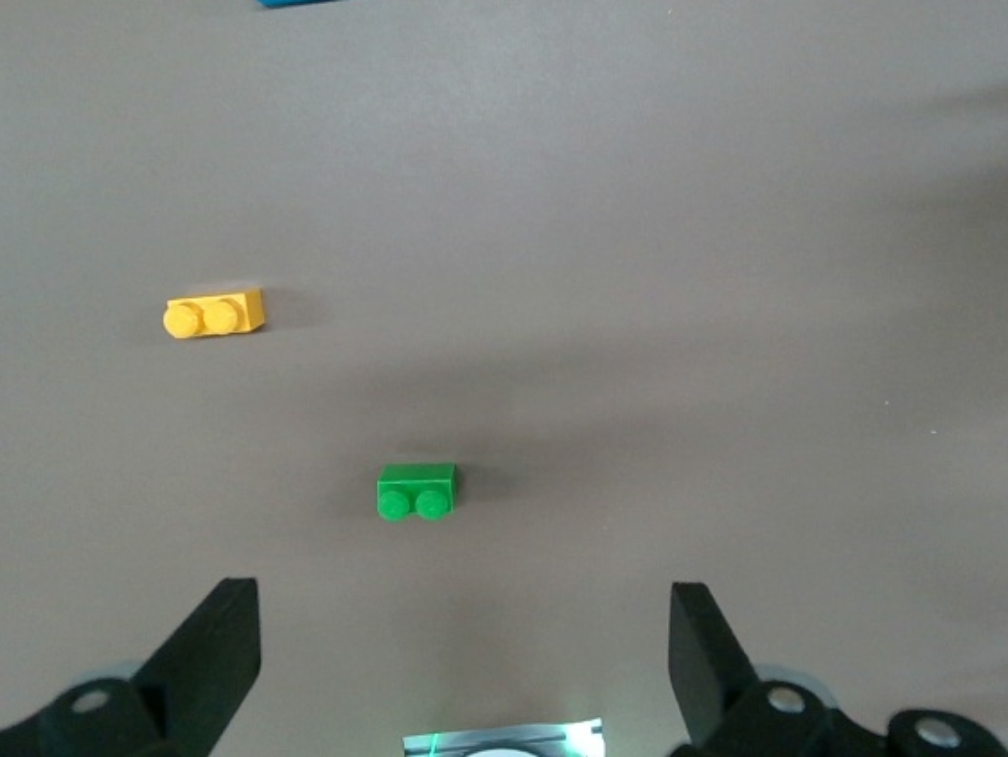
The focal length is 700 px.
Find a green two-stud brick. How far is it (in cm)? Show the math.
Location: (421, 488)
Edges: (378, 492), (455, 492)
Apparent size = 455 - 378 = 77 px
Real size ≈ 6.3 cm
Distance = focal length * real size / apparent size = 700 * 6.3 / 77 = 57.3 cm
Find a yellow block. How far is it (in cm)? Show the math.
Location: (232, 311)
Edges: (163, 321), (263, 308)
Apparent size = sqrt((263 - 163)^2 + (321 - 308)^2) = 101 px
Real size ≈ 7.5 cm
Distance = focal length * real size / apparent size = 700 * 7.5 / 101 = 52.0 cm
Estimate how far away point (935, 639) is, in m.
0.661
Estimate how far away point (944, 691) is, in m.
0.673
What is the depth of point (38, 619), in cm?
64.2
